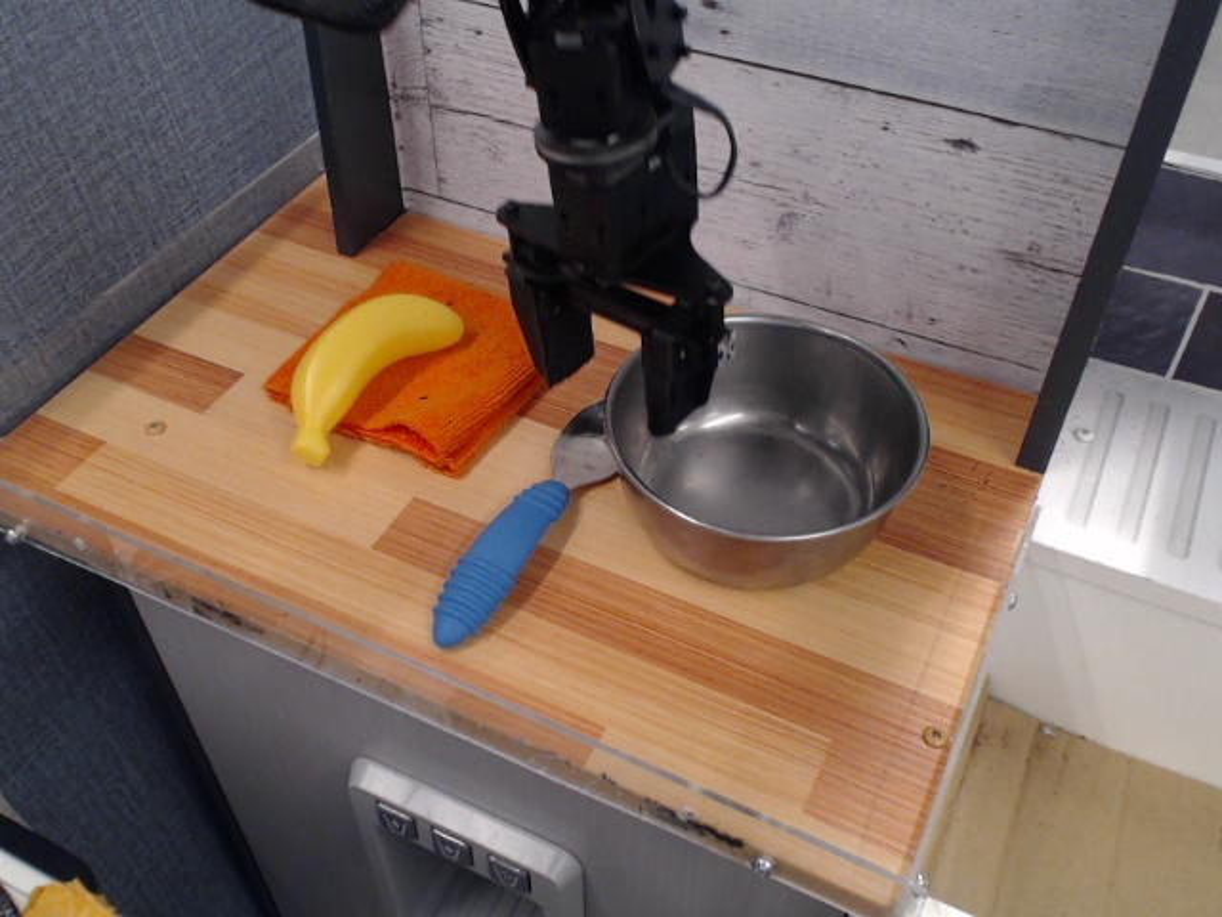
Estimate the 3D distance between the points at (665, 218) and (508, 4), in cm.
8.9
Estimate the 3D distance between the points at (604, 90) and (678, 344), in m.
0.086
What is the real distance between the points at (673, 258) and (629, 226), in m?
0.019
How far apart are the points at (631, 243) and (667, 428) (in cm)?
6.9
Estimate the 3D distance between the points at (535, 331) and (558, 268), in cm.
2.6
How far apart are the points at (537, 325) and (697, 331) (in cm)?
7.2
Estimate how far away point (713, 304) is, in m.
0.380
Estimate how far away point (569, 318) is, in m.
0.446
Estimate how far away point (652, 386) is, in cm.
40.6
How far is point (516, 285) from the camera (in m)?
0.427
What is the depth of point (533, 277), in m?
0.424
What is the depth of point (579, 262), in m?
0.395
